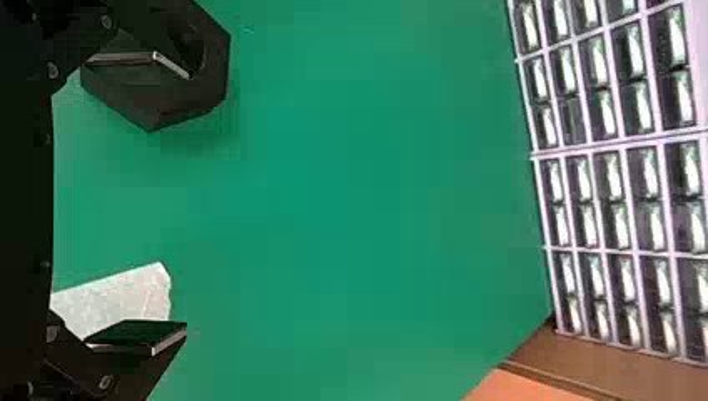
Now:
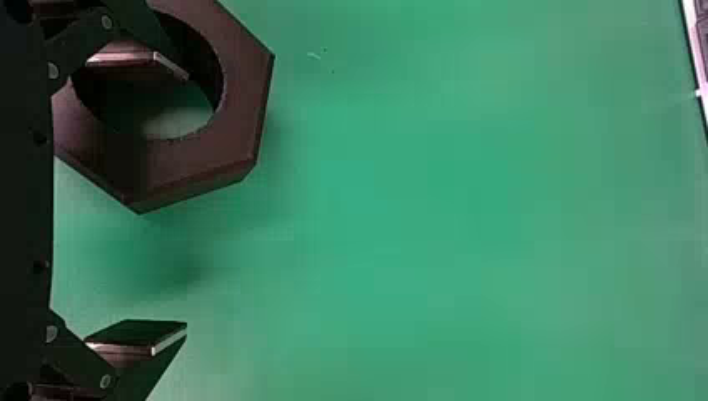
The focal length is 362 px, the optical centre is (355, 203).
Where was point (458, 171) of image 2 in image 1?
[349, 111]
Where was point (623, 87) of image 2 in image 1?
[463, 55]
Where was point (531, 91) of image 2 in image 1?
[398, 57]
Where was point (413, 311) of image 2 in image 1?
[323, 199]
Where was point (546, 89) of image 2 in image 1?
[409, 56]
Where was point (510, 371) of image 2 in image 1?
[387, 239]
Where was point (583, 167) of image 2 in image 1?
[435, 110]
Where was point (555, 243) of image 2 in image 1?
[415, 160]
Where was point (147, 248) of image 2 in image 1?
[155, 156]
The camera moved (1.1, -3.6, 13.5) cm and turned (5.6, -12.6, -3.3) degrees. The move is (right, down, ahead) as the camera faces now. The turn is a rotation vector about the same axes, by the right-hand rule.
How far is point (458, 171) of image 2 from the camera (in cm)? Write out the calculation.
In image 1: (349, 111)
Lens distortion: small
With the camera's turn undone = (349, 111) rotated by (-5.6, 12.6, 3.3) degrees = (433, 148)
Disparity in x = 433 - 458 = -25 px
Pixels from centre = 433 - 355 = 78 px
Depth = (focal length * move right - pixels from centre * move ahead) / disparity = (362 * 1.1 - 78 * 13.5) / (-25) = (398.2 - 1053) / (-25) = -654.8 / (-25) = 26.2 cm
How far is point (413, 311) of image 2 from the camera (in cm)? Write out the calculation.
In image 1: (323, 199)
Lens distortion: small
With the camera's turn undone = (323, 199) rotated by (-5.6, 12.6, 3.3) degrees = (402, 235)
Disparity in y = 235 - 311 = -76 px
Pixels from centre = 235 - 203 = 32 px
Depth = (focal length * move down - pixels from centre * move ahead) / disparity = (362 * (-3.6) - 32 * 13.5) / (-76) = (-1303.2 - 432) / (-76) = -1735.2 / (-76) = 22.8 cm
